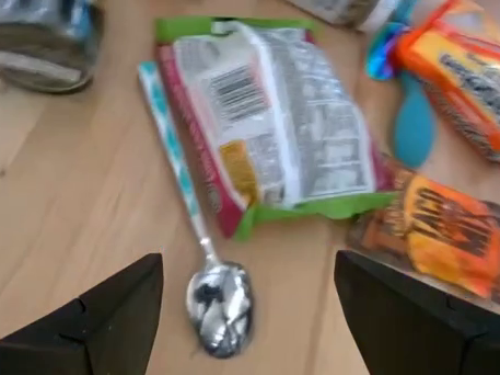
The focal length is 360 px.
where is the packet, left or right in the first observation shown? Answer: right
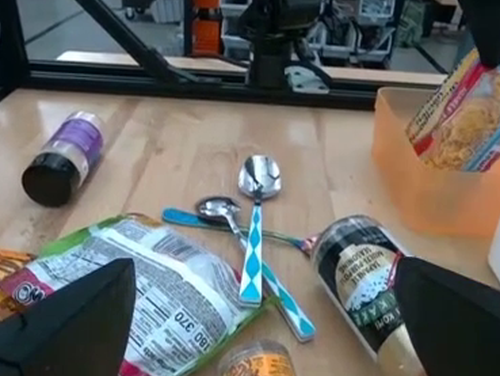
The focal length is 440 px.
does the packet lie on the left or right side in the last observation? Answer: right
